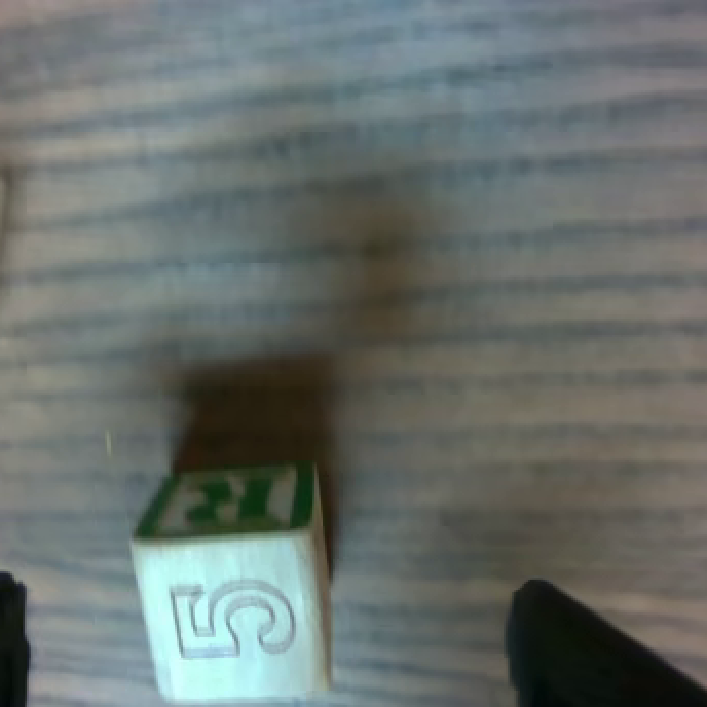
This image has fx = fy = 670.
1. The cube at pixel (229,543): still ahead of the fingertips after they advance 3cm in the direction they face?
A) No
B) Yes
A)
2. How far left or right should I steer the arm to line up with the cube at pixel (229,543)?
left: 0.8cm
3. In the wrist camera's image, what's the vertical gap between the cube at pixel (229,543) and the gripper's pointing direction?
up: 0.3cm
